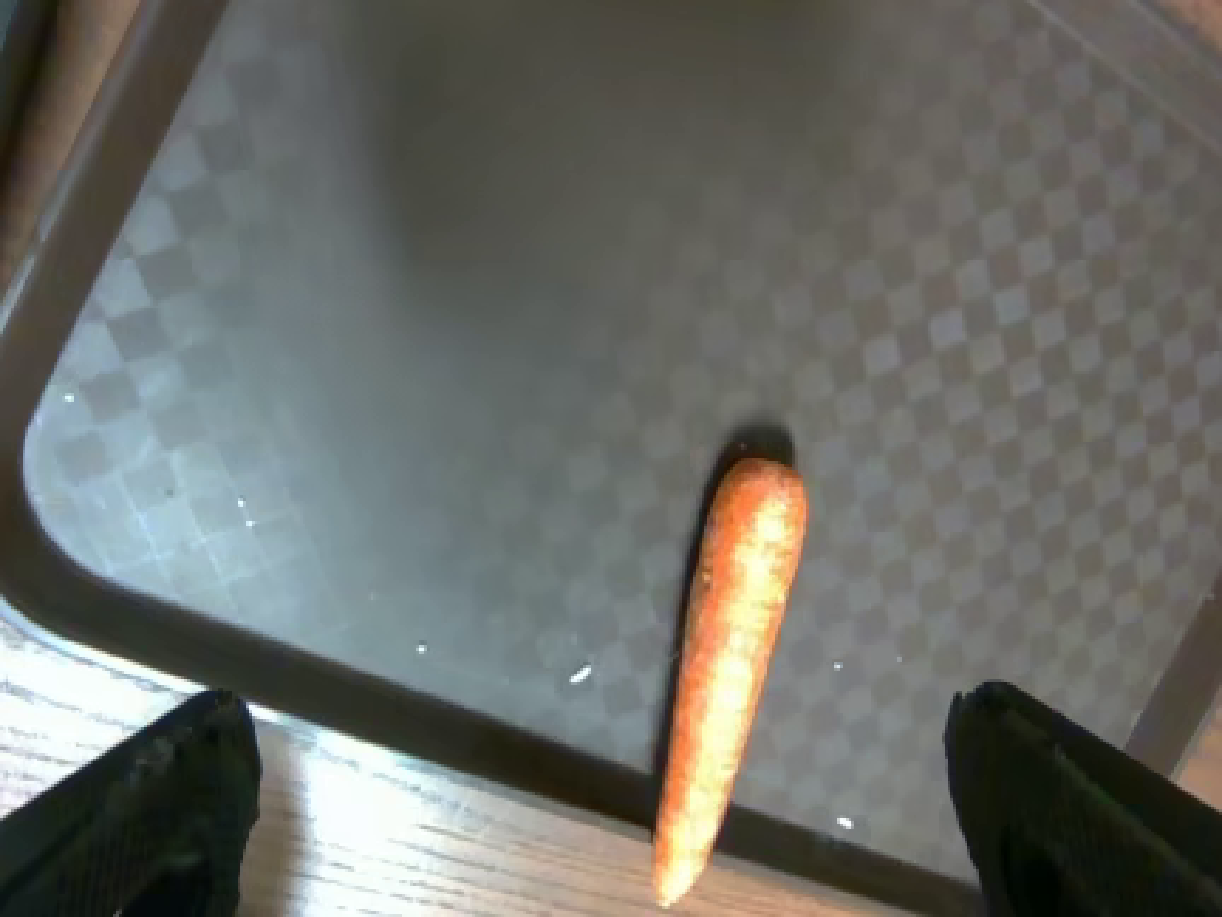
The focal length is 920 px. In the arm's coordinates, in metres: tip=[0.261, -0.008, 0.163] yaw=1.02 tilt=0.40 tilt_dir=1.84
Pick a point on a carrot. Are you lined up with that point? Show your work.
Carrot: at (734, 601)
Spot straight below the gripper: (433, 429)
Error right in the image ~ 0.084 m
Error up in the image ~ -0.051 m
Image right, in the arm's axes = (cos(yaw), sin(yaw)) = (cos(1.02), sin(1.02)) = (0.523, 0.852)
Image up, in the arm's axes = (-sin(yaw), cos(yaw)) = (-0.852, 0.523)
Move = error right * image right + error up * image up = 0.084 * (0.523, 0.852) + (-0.051) * (-0.852, 0.523) = (0.087, 0.045) m
Goal = tip + move = (0.261, -0.008) + (0.087, 0.045) = (0.348, 0.037) m
Distance to move = sqrt(0.087**2 + 0.045**2) = 0.098 m
Lined up (within 0.02 m)? 0.098 >= 0.02, so no
